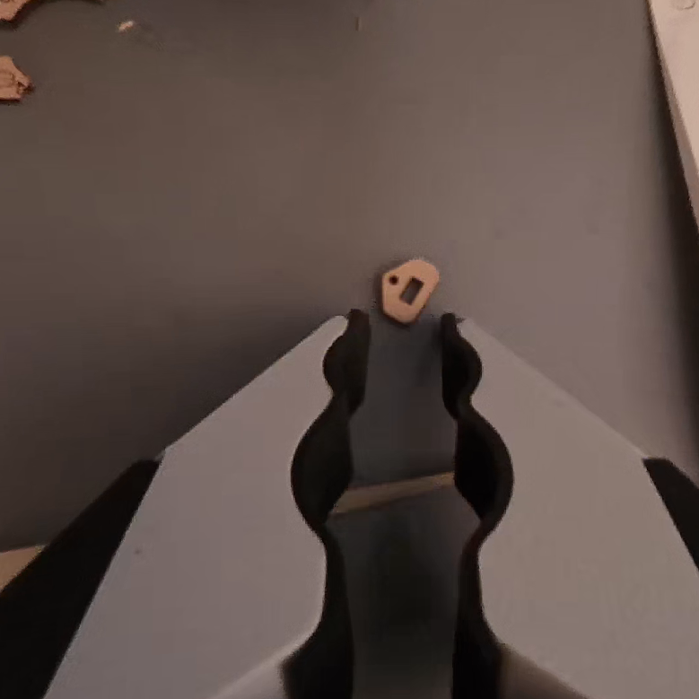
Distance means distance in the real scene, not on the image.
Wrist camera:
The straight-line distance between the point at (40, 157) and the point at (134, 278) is 0.037 m.
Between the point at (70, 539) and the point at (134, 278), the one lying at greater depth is the point at (134, 278).
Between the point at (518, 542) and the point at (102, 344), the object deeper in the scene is the point at (102, 344).
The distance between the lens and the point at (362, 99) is 0.174 m.
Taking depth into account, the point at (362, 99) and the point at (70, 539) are 0.125 m apart.
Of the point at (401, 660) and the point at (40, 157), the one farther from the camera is the point at (40, 157).
